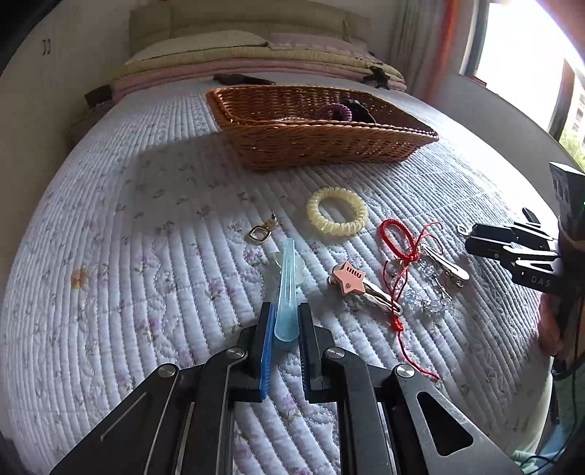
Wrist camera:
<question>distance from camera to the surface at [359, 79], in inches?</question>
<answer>39.8 inches</answer>
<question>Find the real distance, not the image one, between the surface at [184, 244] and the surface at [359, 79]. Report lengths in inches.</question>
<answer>55.9 inches</answer>
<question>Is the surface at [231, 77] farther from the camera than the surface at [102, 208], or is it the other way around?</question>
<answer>The surface at [231, 77]</answer>
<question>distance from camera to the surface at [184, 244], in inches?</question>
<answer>6.1 inches</answer>
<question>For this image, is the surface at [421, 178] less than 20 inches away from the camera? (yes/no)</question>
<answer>Yes</answer>
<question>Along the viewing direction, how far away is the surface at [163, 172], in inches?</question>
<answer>8.3 inches</answer>
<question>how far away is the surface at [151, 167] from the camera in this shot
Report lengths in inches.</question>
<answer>8.5 inches</answer>
